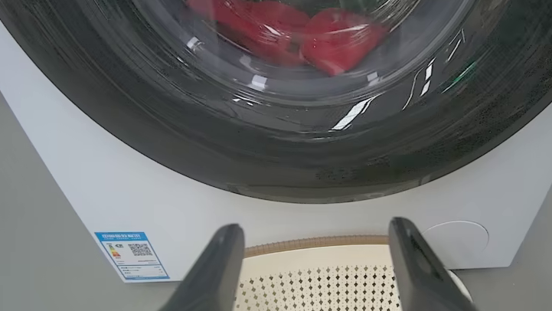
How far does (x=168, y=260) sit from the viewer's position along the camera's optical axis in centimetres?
51.7

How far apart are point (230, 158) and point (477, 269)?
1.341 ft

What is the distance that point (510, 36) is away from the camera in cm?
25.7

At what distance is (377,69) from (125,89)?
21.4 cm

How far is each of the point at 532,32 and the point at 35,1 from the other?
1.141 ft

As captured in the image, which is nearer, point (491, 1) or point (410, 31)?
point (491, 1)

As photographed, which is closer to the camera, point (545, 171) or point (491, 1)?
point (491, 1)

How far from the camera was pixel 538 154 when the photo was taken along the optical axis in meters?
0.36

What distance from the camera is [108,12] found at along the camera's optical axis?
0.974ft

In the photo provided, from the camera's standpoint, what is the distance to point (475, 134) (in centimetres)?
29.9

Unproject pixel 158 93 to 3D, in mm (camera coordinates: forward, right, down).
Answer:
(321, -94, -50)

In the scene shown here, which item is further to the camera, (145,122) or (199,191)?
(199,191)

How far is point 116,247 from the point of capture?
1.655 ft

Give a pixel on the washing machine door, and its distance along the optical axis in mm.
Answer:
[145, 128], 327 mm

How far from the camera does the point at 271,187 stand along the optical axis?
0.36 meters

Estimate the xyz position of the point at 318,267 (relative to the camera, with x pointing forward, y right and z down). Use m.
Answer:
(0.453, 0.051, 0.138)

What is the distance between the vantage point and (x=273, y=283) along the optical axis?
46.7cm

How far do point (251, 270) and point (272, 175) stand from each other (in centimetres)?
15.6
